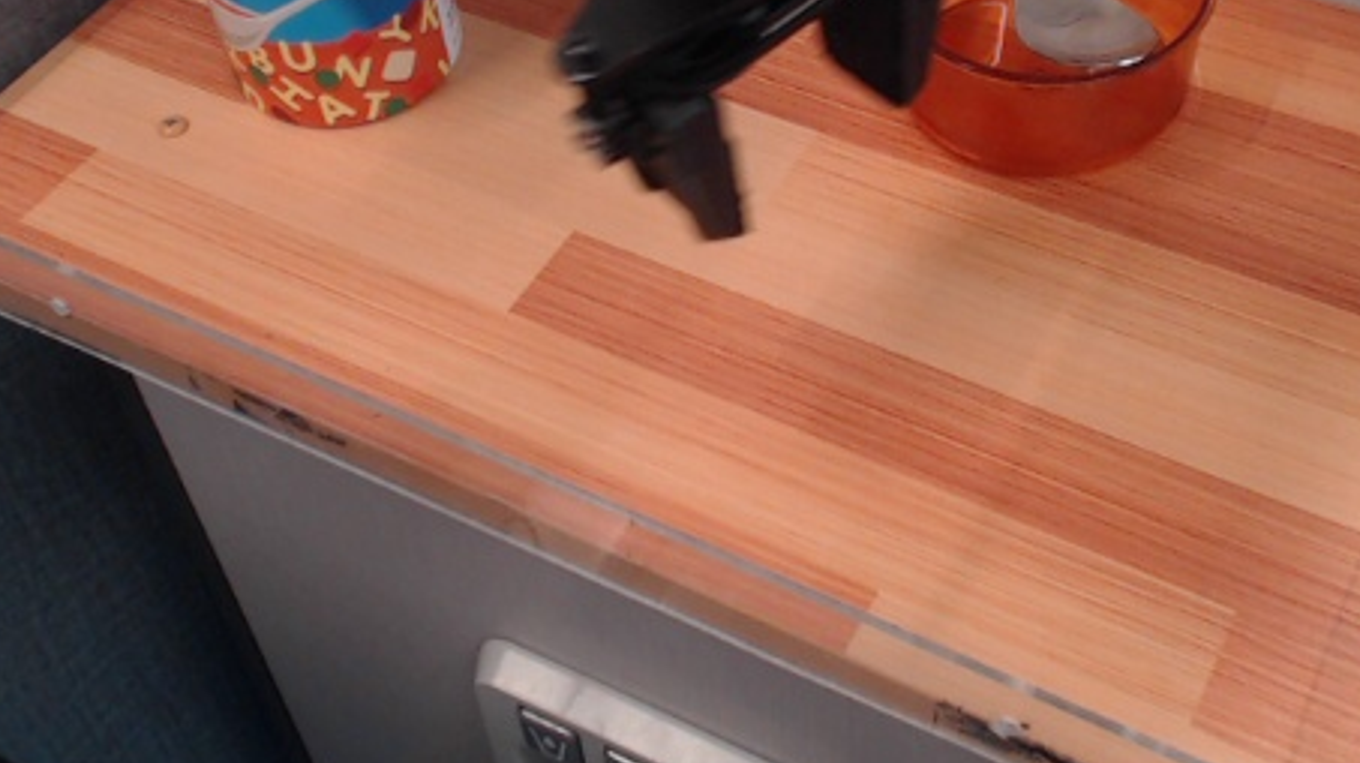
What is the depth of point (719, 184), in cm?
38.2
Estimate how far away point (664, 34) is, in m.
0.351
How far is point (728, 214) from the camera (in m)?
0.393
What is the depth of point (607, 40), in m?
0.349
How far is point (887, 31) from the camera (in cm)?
40.7
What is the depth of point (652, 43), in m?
0.350
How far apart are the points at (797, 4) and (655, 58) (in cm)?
3.8
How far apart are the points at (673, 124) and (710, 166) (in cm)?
2.0
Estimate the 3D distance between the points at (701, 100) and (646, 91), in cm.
1.1
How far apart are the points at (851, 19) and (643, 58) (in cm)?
7.1
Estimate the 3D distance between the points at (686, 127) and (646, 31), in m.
0.023
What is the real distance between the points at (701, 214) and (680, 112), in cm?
3.5
